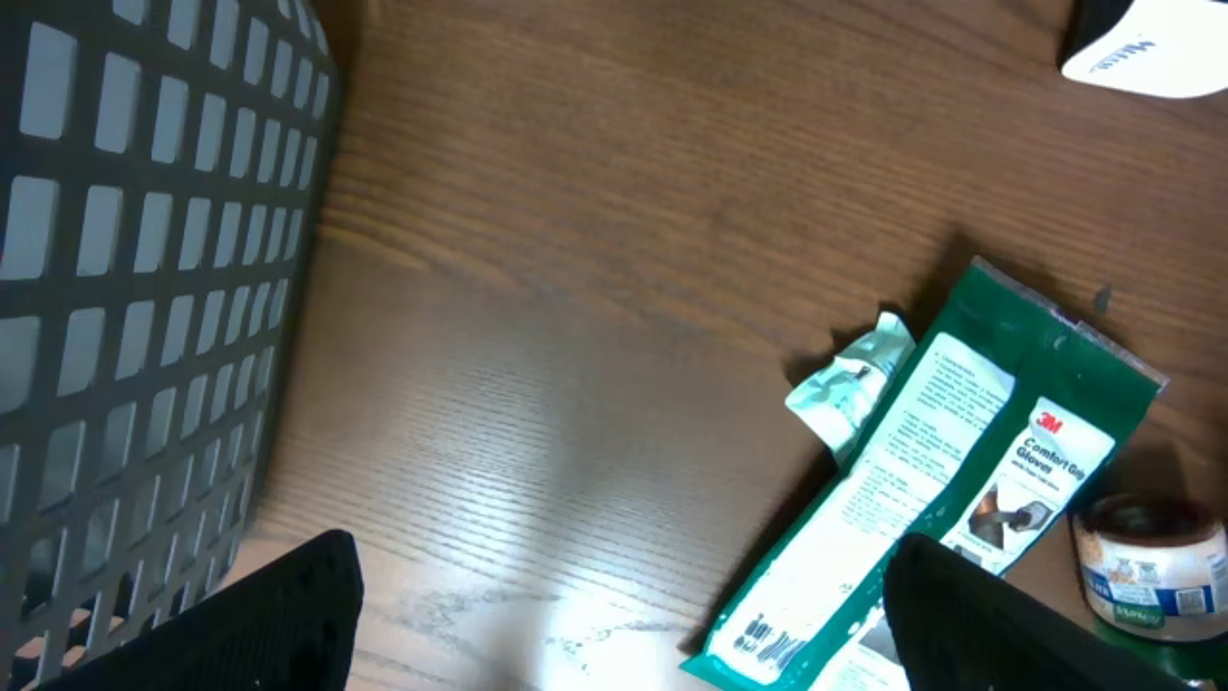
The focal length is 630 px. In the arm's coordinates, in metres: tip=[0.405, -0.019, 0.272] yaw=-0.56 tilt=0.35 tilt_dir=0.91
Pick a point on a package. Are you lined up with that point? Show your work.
Package: pixel (833, 400)
Spot straight below the gripper: (597, 350)
Offset right in the picture: about 0.136 m
Offset up in the picture: about -0.025 m
Picture right, in the arm's axes = (cos(yaw), sin(yaw)) = (cos(-0.56), sin(-0.56)) = (0.847, -0.531)
Picture up, in the arm's axes = (-sin(yaw), cos(yaw)) = (0.531, 0.847)
Move = offset right * picture right + offset up * picture up = 0.136 * (0.847, -0.531) + (-0.025) * (0.531, 0.847) = (0.102, -0.093) m
Goal = tip + move = (0.405, -0.019) + (0.102, -0.093) = (0.507, -0.112) m
Distance to move = sqrt(0.102^2 + (-0.093)^2) = 0.138 m
Lined up (within 0.02 m)? 0.138 >= 0.02, so no
